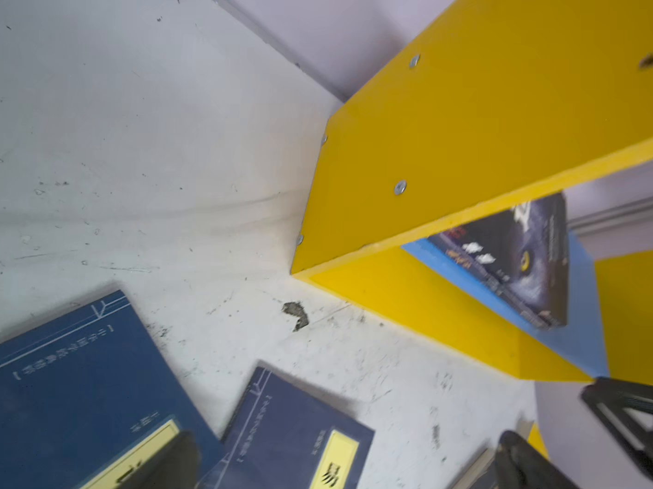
Is a leftward move in the image the correct choice for getting from the navy book near (45,418) to the yellow label near (335,464)?
(A) yes
(B) no
(B)
If I widen the canvas only on the side opposite where the navy book near (45,418) lies relative to the gripper, do I extend the right or left edge?
(A) left
(B) right
(B)
